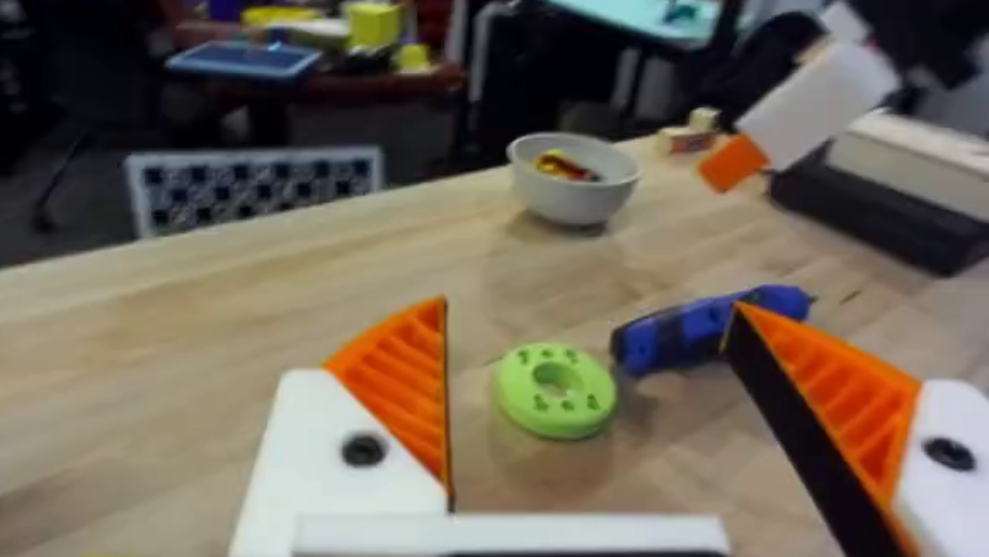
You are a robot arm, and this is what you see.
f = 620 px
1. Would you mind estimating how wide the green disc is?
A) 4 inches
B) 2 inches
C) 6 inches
A
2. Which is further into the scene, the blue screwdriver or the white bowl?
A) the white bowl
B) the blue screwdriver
A
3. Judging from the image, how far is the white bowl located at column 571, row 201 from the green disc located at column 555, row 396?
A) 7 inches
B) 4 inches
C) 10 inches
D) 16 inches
C
